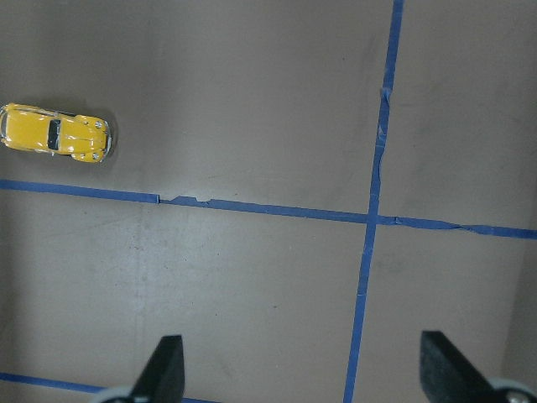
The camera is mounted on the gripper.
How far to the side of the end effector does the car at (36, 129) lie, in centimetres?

23.7cm to the left.

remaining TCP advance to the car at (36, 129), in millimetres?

222mm.

